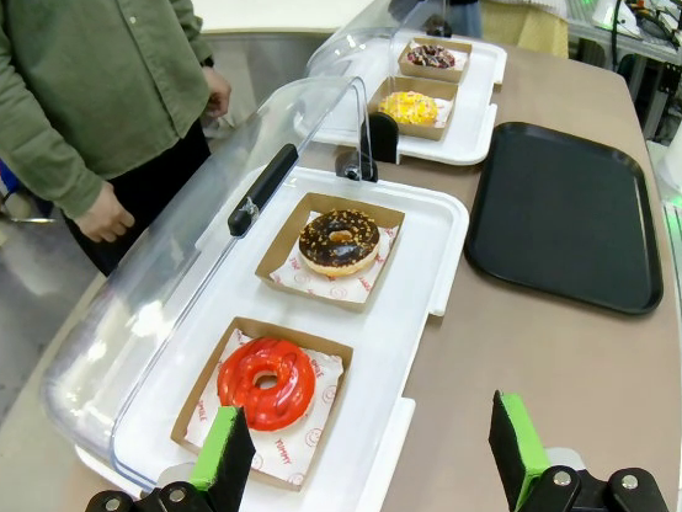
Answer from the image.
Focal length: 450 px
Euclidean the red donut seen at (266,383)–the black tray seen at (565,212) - 45 cm
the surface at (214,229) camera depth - 31 cm
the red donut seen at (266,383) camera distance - 40 cm
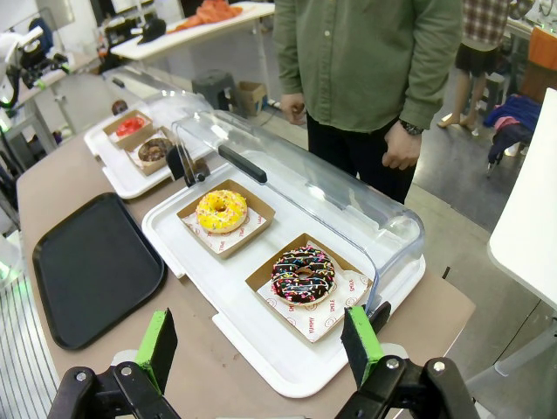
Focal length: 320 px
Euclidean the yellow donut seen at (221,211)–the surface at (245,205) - 5 cm
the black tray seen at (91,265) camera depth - 56 cm
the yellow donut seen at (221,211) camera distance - 58 cm
